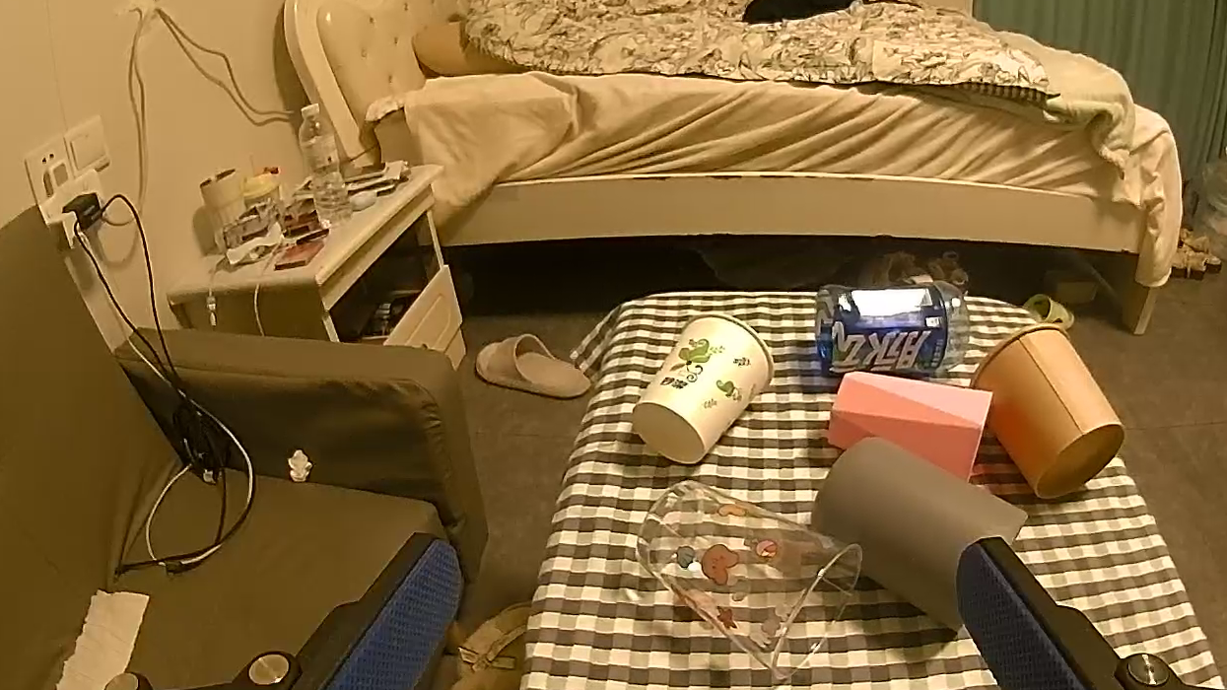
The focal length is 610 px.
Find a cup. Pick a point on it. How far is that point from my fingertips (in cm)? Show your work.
Where the fingertips would meet: pixel (703, 527), depth ~ 13.1 cm
Cup: pixel (715, 372), depth ~ 37.7 cm
Forward = object depth - fingertip depth = 37.7 - 13.1 = 24.6 cm
Right of the fingertips ~ 0.6 cm
Down from the fingertips ~ -3.3 cm
Total distance = sqrt(forward**2 + right**2 + down**2) = sqrt(24.6**2 + 0.6**2 + (-3.3)**2) = 24.8 cm
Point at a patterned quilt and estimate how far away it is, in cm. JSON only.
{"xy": [616, 2], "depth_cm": 149.9}
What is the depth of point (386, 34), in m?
1.205
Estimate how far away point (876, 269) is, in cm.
148.8
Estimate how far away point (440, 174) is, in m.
1.189
